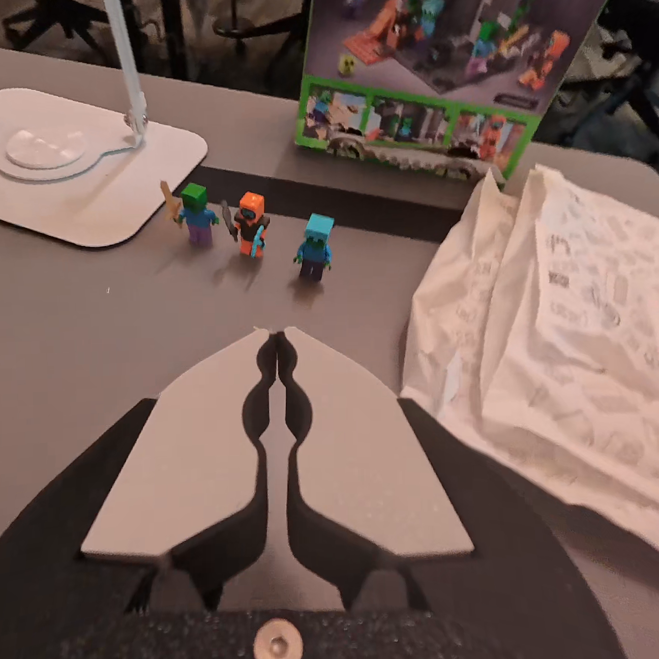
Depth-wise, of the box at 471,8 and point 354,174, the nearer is the box at 471,8.
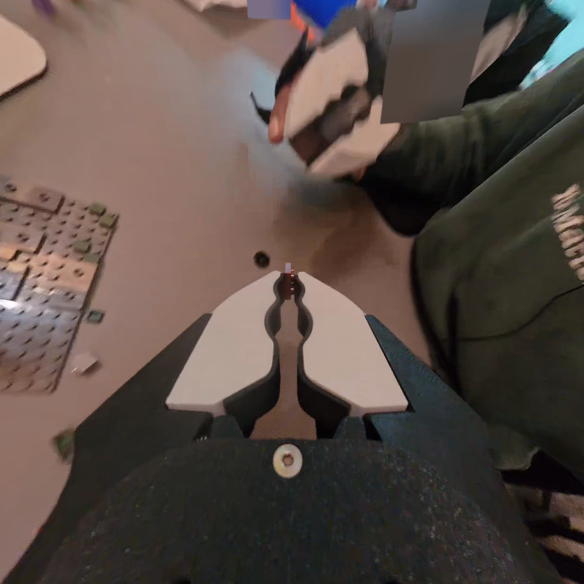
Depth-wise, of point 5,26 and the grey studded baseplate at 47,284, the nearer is the grey studded baseplate at 47,284.
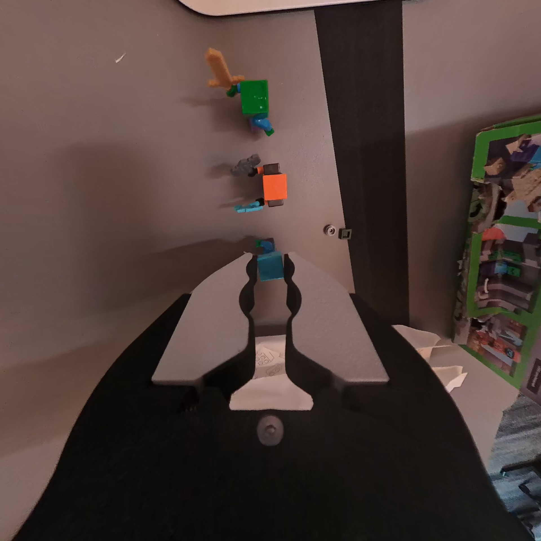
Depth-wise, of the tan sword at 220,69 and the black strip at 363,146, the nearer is the tan sword.
